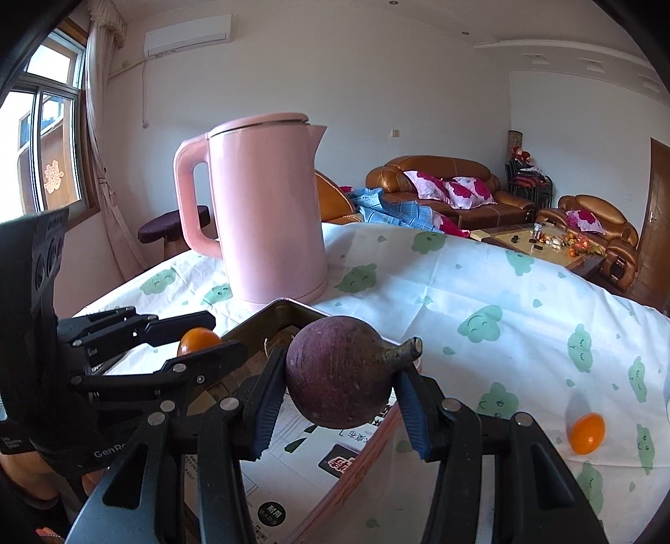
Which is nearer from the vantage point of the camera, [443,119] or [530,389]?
[530,389]

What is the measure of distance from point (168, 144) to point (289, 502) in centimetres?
250.5

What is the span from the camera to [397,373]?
98 mm

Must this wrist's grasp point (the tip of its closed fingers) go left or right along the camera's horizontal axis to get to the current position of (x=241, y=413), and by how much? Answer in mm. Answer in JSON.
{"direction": "left", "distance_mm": 33}

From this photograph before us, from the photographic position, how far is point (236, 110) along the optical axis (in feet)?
5.722

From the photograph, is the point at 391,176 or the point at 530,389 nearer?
the point at 530,389

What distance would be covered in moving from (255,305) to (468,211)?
2.434 metres

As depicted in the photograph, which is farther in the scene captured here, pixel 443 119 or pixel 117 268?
pixel 443 119

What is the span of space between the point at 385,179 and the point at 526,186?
2359 millimetres

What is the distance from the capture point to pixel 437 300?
304 mm

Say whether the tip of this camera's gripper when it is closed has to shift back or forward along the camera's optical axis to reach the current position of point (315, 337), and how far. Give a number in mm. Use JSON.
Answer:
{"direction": "back", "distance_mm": 27}

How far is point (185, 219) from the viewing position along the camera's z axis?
29.0 centimetres

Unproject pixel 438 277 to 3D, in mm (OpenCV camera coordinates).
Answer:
(130, -14, 315)

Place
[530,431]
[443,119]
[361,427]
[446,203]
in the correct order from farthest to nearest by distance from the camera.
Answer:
[443,119], [446,203], [361,427], [530,431]

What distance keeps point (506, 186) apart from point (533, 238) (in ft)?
8.967

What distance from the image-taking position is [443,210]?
6.410 feet

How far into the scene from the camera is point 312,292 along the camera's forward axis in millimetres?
326

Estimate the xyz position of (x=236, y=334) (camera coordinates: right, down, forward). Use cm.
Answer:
(-9.0, 4.1, 21.2)

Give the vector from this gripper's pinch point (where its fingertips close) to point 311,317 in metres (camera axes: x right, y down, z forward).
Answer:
(-0.026, -0.009, 0.112)

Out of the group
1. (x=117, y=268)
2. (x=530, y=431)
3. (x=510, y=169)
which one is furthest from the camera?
(x=510, y=169)

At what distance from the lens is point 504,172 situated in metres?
3.292

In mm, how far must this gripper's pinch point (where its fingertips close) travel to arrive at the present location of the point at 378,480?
99

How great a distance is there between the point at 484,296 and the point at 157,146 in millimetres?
2516

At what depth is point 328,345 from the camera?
98 mm

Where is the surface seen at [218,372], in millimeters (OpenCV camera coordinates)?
(-67, 47, 128)

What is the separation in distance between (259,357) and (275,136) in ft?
0.727

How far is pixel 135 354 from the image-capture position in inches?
9.24
